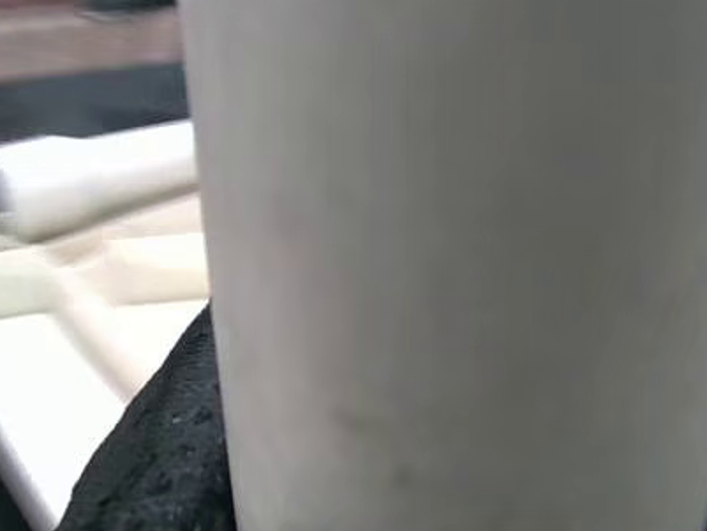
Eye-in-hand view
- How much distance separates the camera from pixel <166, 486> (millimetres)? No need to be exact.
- 58 millimetres
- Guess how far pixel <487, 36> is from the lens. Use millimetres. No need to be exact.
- 44 millimetres
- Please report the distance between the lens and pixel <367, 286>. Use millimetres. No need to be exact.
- 53 millimetres
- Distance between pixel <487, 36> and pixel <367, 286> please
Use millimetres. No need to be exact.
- 20 millimetres
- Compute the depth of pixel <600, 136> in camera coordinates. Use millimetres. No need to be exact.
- 46 millimetres
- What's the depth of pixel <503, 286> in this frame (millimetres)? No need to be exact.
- 51 millimetres
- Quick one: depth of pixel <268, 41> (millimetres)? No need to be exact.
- 49 millimetres
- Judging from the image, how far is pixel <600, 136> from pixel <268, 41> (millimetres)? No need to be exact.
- 23 millimetres
